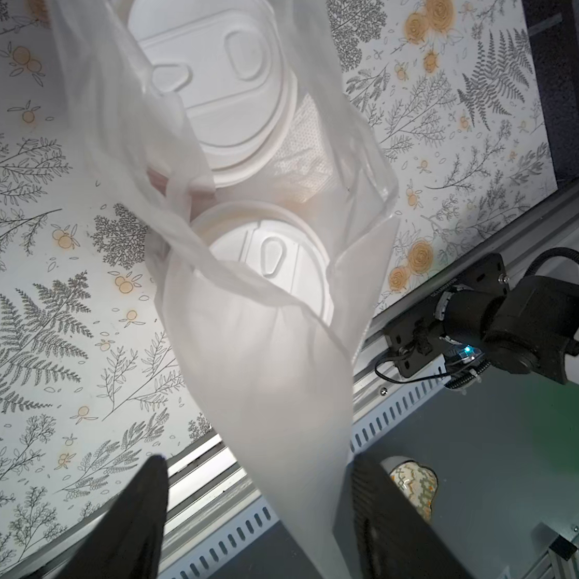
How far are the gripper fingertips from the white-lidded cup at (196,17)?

approx. 15.5 cm

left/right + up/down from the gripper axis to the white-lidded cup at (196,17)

left: 2.3 cm; up: 11.0 cm

